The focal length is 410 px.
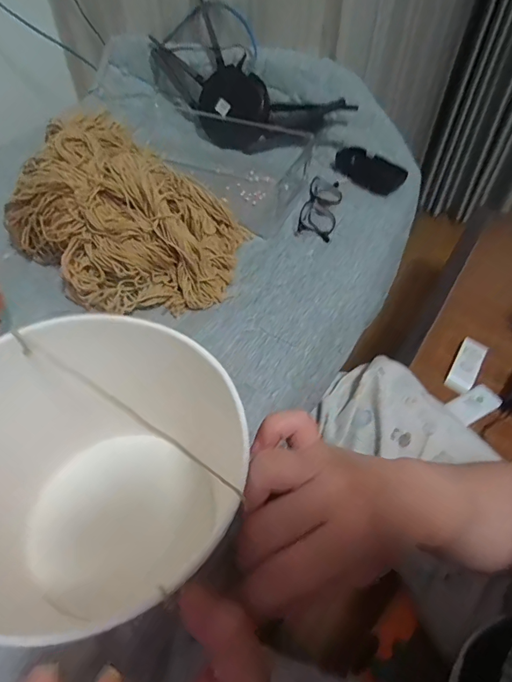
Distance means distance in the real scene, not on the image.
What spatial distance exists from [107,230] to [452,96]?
5.955ft

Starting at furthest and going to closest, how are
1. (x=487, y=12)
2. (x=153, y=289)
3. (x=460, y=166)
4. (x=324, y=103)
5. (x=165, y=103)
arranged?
(x=460, y=166) → (x=487, y=12) → (x=165, y=103) → (x=324, y=103) → (x=153, y=289)

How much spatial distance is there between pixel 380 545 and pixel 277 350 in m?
0.23

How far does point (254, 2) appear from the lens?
68.1 centimetres

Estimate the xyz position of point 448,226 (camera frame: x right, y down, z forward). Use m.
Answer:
(0.858, -0.507, 1.844)

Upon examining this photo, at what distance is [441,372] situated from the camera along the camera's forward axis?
862 millimetres

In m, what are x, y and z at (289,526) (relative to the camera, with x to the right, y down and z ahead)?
(0.016, 0.089, 0.195)

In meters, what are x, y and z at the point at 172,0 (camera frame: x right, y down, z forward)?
(-0.138, -0.569, 0.717)

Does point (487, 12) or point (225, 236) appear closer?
point (225, 236)

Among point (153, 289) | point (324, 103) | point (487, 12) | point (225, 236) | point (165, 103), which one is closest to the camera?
point (153, 289)

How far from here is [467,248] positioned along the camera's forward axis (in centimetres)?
119.4

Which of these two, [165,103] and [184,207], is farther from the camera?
[165,103]

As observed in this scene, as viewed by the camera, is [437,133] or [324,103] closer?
[324,103]

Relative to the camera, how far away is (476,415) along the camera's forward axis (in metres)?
0.76

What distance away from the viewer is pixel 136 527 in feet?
0.93

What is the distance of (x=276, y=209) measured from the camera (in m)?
0.57

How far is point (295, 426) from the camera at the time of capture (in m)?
0.23

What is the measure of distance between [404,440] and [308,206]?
33.1cm

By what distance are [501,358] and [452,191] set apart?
53.42 inches

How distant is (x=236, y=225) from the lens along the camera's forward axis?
1.745ft

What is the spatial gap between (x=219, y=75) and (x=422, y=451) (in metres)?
0.65

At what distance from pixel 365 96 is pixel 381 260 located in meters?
0.27

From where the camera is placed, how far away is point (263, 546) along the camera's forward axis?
7.47 inches
